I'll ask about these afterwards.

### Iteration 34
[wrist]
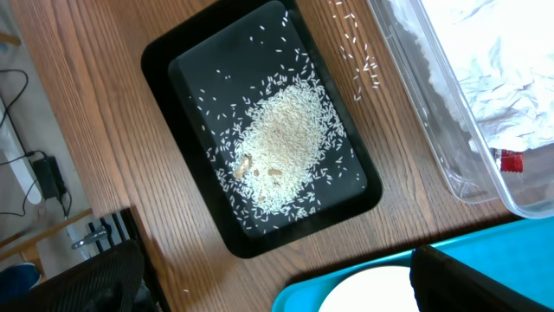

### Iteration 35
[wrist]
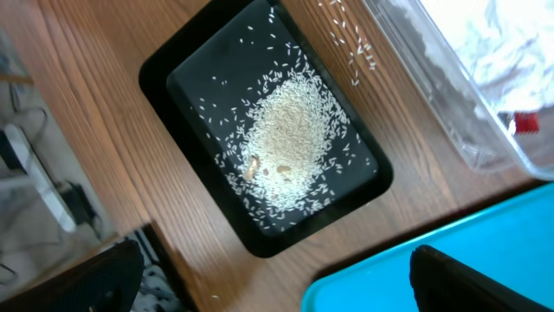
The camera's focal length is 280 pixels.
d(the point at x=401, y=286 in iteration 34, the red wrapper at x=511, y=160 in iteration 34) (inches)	6.9
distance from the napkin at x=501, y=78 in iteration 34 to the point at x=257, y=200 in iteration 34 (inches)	11.1
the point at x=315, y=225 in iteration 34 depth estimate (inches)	13.3
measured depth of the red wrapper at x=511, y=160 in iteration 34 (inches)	9.9
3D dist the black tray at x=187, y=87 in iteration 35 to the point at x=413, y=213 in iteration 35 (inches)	12.3
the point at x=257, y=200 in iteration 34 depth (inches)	13.8
